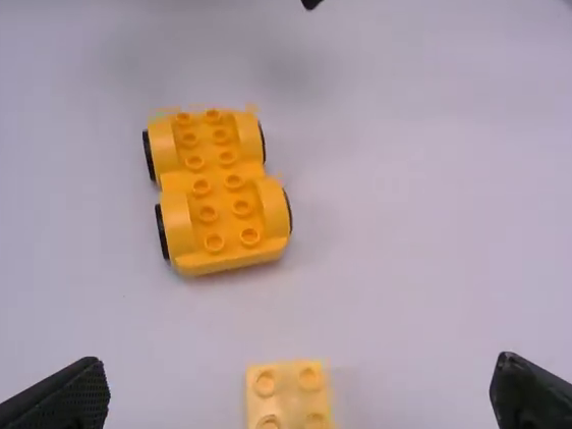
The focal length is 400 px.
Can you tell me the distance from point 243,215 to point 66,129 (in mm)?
125

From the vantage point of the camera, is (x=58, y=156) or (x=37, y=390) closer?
(x=37, y=390)

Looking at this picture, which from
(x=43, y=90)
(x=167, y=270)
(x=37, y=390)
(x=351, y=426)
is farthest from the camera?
(x=43, y=90)

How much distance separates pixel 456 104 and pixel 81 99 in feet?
0.843

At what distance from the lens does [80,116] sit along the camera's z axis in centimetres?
23.9

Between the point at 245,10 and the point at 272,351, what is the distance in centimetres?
27.2

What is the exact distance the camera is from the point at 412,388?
0.572ft

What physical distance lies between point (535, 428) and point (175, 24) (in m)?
0.320

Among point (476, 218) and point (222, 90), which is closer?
point (476, 218)

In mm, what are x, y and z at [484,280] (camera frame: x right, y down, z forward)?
(108, 36, 213)

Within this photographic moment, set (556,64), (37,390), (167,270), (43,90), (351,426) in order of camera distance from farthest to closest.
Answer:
(556,64) > (43,90) > (167,270) > (351,426) > (37,390)

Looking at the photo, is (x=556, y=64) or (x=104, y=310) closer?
(x=104, y=310)

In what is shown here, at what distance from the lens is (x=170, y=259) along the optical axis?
176 millimetres

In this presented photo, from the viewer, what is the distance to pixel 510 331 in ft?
0.647

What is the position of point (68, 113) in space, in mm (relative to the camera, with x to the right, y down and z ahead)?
(-128, -59, 239)

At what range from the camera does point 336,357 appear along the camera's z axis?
17.8 centimetres

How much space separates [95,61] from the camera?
0.878 ft

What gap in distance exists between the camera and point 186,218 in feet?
0.566

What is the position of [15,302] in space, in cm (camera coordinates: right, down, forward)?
(-11.7, 3.8, 17.3)

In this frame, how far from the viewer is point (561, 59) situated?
0.360 metres

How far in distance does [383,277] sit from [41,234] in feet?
0.558

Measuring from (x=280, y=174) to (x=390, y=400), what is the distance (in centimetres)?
13.2

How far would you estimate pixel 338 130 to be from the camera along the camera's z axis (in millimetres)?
263
